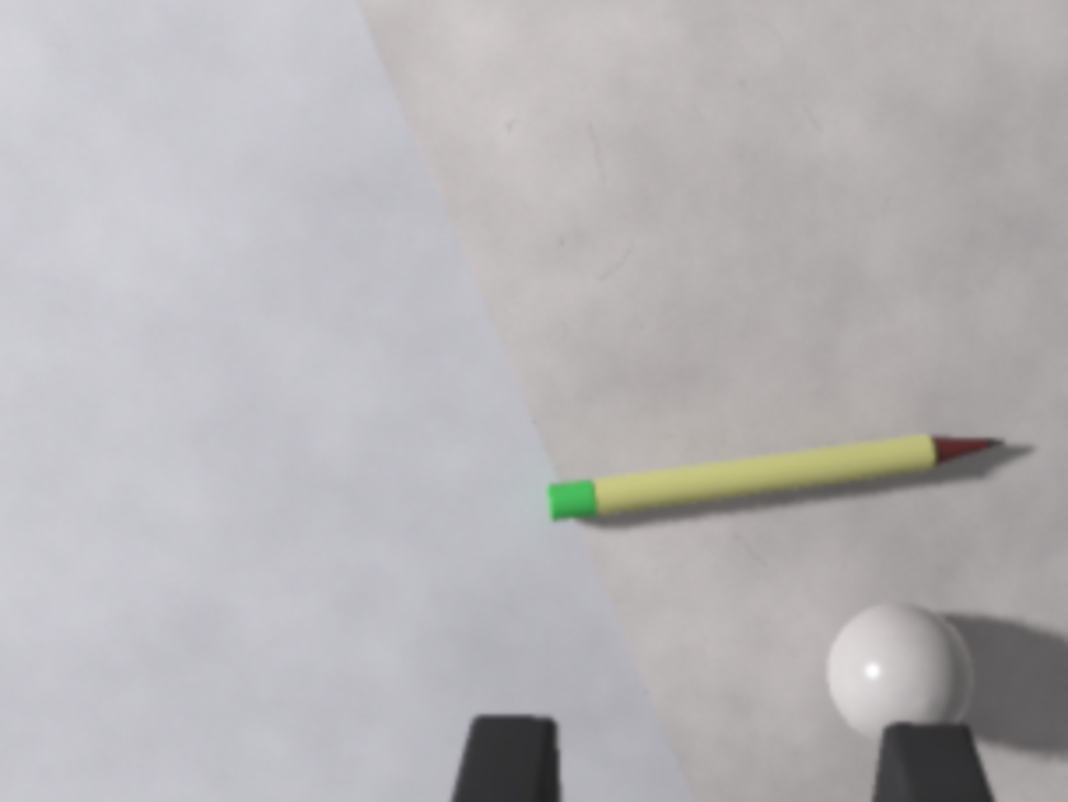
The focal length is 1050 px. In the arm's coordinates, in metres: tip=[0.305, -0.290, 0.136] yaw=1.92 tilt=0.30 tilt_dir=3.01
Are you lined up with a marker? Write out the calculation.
Marker: at (754, 474)
Where the gripper would land: (576, 374)
Error right in the image ≈ 0.051 m
Error up in the image ≈ -0.028 m
Image right, in the arm's axes = (cos(yaw), sin(yaw)) = (cos(1.92), sin(1.92)) = (-0.342, 0.940)
Image up, in the arm's axes = (-sin(yaw), cos(yaw)) = (-0.940, -0.342)
Move = error right × image right + error up × image up = 0.051 × (-0.342, 0.940) + (-0.028) × (-0.940, -0.342) = (0.009, 0.058) m
Target = tip + move = (0.305, -0.290) + (0.009, 0.058) = (0.314, -0.232) m
Length of the move = √(0.009² + 0.058²) = 0.059 m
Lined up (within 0.02 m)? 0.059 ≥ 0.02, so no
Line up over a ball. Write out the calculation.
Ball: at (898, 670)
Where the gripper would land: (576, 374)
Error right in the image ≈ 0.088 m
Error up in the image ≈ -0.079 m
Image right, in the arm's axes = (cos(yaw), sin(yaw)) = (cos(1.92), sin(1.92)) = (-0.342, 0.940)
Image up, in the arm's axes = (-sin(yaw), cos(yaw)) = (-0.940, -0.342)
Move = error right × image right + error up × image up = 0.088 × (-0.342, 0.940) + (-0.079) × (-0.940, -0.342) = (0.044, 0.110) m
Target = tip + move = (0.305, -0.290) + (0.044, 0.110) = (0.349, -0.180) m
Length of the move = √(0.044² + 0.110²) = 0.118 m
Lined up before the move (within 0.02 m)? 0.118 ≥ 0.02, so no
